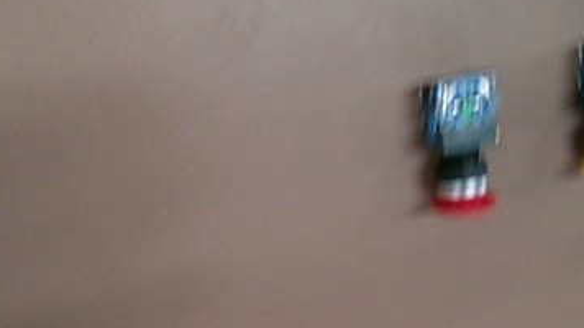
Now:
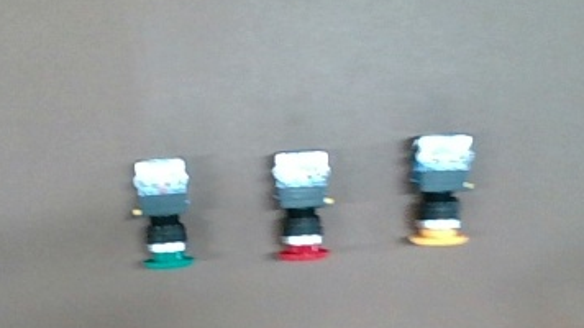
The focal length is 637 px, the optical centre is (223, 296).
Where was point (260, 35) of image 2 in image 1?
out of view
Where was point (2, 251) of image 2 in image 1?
[95, 251]
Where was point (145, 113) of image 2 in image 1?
[260, 54]
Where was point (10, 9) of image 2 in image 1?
out of view
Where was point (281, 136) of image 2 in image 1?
[428, 64]
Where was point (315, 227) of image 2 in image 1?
[482, 172]
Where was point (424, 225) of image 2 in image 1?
out of view
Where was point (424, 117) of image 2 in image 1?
out of view
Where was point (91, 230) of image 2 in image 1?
[203, 210]
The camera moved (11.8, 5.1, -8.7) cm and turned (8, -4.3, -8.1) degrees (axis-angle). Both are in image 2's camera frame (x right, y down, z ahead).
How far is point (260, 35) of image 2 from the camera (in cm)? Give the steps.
In image 1: out of view, so can't triangulate
Depth ≈ 43.7 cm
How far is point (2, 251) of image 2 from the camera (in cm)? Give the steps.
In image 1: (95, 251)
Lens distortion: small
Corrected for the turn = (95, 251) rotated by (-8, 4.3, 8.1) degrees = (145, 326)
Disparity in x = 145 - 2 = 143 px
Pixels from centre = 145 - 223 = -78 px
Depth = (focal length × move right - pixels from centre × move ahead) / disparity = (637 × 11.8 - (-78) × (-8.7)) / 143 = (7516.6 - 678.6) / 143 = 6838 / 143 = 47.8 cm
